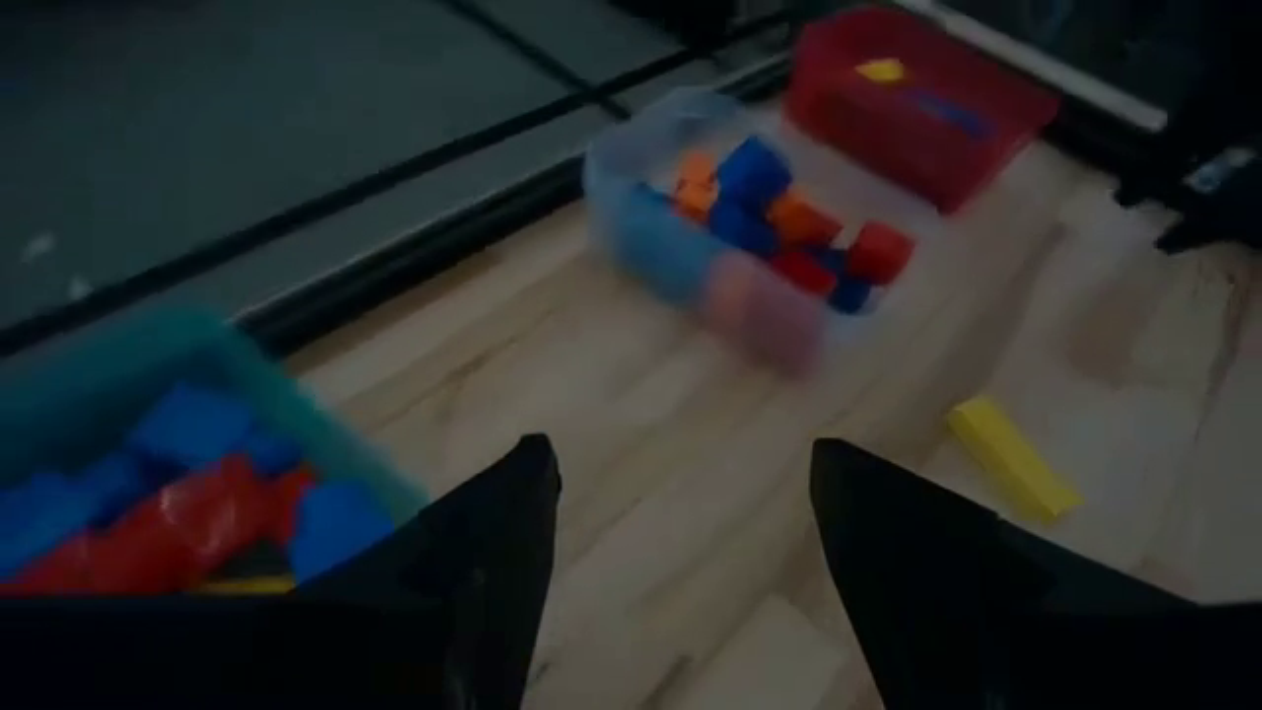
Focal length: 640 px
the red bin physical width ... 18.1 cm
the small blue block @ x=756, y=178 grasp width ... 3.5 cm
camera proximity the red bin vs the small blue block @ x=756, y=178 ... the small blue block
